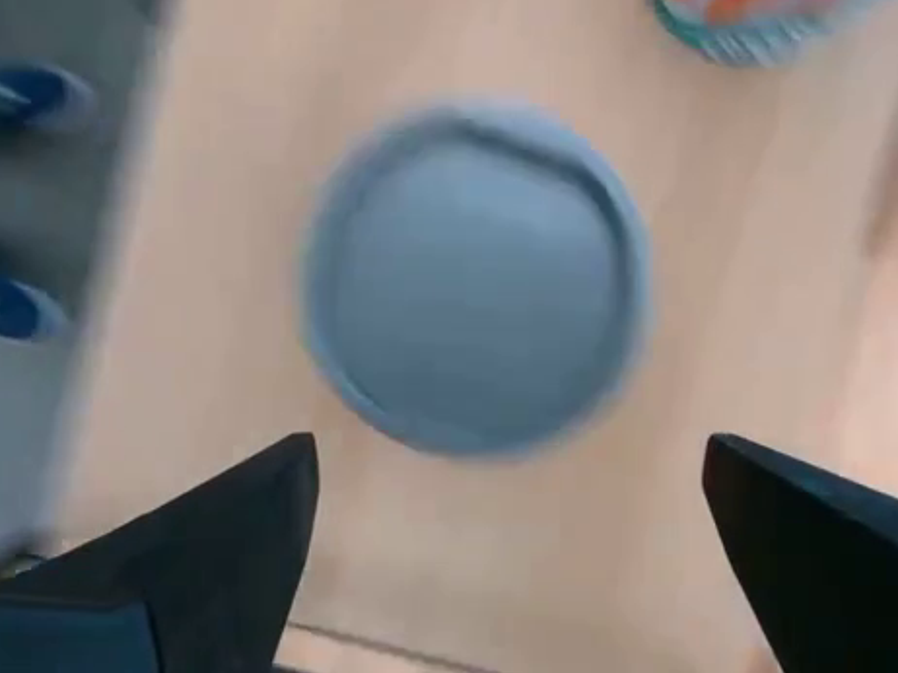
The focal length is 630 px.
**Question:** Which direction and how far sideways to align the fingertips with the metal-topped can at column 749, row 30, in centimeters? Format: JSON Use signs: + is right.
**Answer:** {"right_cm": 12.6}

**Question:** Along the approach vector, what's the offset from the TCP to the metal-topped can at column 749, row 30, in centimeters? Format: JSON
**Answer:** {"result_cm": 23.5}

